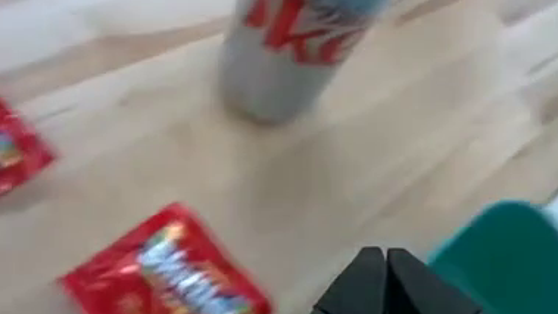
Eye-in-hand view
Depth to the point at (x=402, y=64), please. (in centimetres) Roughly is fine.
35 centimetres.
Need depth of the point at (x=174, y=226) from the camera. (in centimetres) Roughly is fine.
25 centimetres.
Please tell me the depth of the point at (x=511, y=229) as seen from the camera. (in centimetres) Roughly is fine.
24 centimetres.
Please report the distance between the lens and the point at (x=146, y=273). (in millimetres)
238 millimetres.
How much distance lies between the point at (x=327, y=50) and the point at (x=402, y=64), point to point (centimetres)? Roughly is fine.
14 centimetres.
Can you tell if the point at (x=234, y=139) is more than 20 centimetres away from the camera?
Yep.
